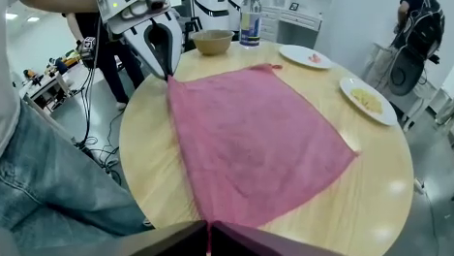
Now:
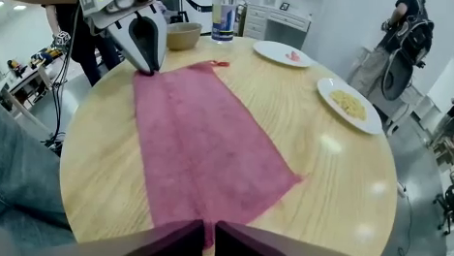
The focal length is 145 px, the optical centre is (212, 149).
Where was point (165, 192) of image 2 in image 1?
[231, 174]
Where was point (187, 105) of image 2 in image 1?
[234, 104]
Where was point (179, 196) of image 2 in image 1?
[245, 177]
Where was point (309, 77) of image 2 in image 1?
[331, 77]
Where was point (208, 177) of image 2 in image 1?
[266, 161]
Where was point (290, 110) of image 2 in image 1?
[320, 107]
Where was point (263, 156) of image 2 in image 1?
[305, 144]
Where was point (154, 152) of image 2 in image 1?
[215, 143]
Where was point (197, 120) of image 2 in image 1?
[247, 116]
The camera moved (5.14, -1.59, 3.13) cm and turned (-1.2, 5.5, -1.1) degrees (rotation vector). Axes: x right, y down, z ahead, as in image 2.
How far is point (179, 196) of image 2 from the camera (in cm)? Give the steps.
In image 1: (245, 177)
Lens distortion: small
Without the rotation = (245, 177) rotated by (1.2, -5.5, 1.1) degrees = (230, 174)
Disparity in x = 230 - 179 = 51 px
Pixels from centre = 230 - 212 = 18 px
Depth = (focal length * move right - pixels from centre * move ahead) / disparity = (145 * 5.14 - 18 * 3.13) / 51 = (745.3 - 56.34) / 51 = 688.96 / 51 = 13.5 cm
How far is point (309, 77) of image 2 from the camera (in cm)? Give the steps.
In image 1: (331, 77)
Lens distortion: too large to triangulate
Depth: about 26.5 cm
